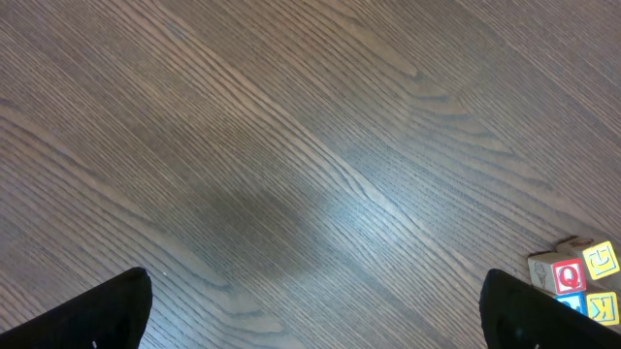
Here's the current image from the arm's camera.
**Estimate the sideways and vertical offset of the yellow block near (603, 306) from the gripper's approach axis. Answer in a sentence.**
Move the gripper 27.4 centimetres to the right and 16.8 centimetres down.

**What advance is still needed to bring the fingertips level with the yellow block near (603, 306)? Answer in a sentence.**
Ignoring sideways offset, the yellow block near (603, 306) is ahead of the fingertips along the gripper's pointing direction by 14.0 centimetres.

